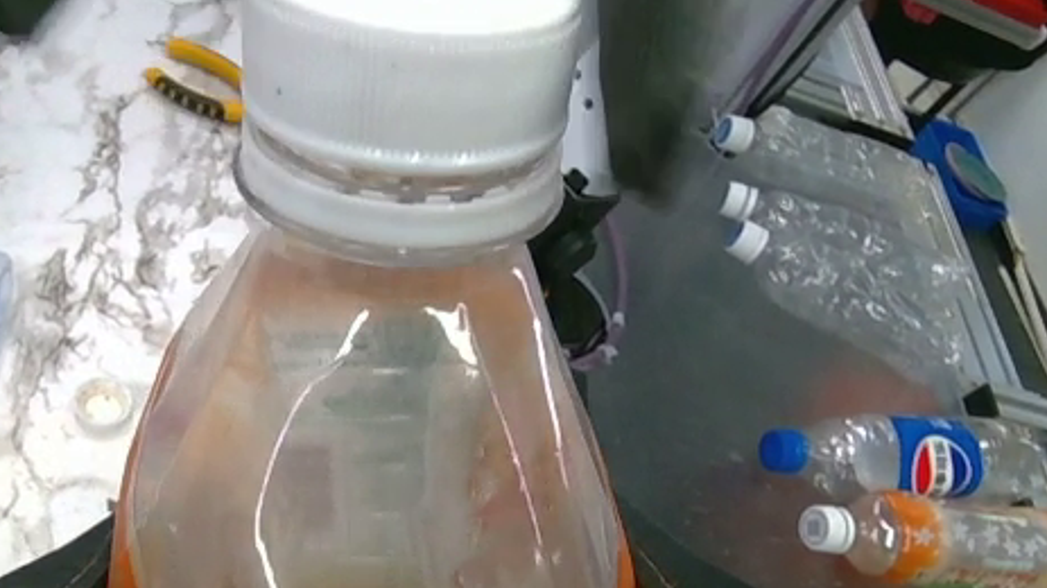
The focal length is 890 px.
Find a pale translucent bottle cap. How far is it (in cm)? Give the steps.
Location: (828, 528)
Endpoints: (799, 529), (855, 529)
Apparent size = 855 - 799 = 56 px
True size ~ 3.5 cm
Depth = focal length * true size / apparent size = 890 * 3.5 / 56 = 55.6 cm
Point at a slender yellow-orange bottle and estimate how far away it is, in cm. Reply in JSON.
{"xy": [376, 584], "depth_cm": 8.2}
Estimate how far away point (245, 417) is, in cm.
8.4
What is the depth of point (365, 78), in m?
0.070
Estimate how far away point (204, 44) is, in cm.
67.4
